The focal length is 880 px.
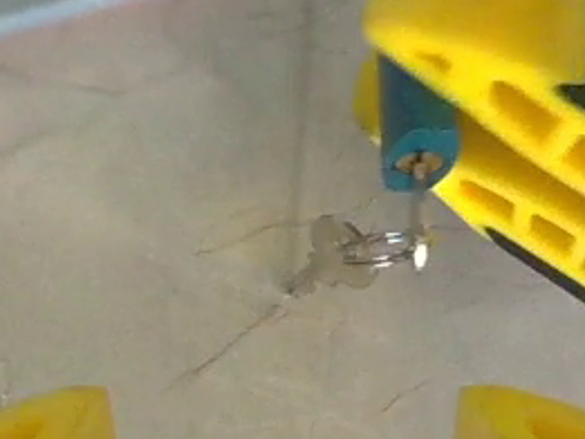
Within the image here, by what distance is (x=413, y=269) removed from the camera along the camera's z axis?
0.199 metres

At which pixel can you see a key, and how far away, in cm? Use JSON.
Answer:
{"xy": [337, 247], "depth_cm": 18.2}

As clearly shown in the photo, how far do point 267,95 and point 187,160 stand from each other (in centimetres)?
2.5

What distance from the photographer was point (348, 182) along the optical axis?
188 millimetres

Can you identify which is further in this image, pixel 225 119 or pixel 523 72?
pixel 225 119

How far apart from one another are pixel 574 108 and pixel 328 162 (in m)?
0.077

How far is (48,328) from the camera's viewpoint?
0.137 meters

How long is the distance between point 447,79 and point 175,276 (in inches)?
2.31

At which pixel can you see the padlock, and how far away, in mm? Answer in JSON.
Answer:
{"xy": [418, 148], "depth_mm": 140}

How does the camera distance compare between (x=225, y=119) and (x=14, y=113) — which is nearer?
(x=14, y=113)

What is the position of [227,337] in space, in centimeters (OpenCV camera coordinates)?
(-1.2, 2.0, 16.1)

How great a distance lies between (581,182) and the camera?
0.126 m

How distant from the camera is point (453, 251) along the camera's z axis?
211mm

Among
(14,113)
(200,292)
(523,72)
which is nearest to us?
(523,72)

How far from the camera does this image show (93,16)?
0.484ft

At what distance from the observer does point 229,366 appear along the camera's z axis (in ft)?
0.527

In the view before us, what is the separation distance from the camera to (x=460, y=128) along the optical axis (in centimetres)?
14.2

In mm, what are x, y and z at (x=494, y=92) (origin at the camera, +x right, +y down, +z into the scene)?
(28, -18, 122)
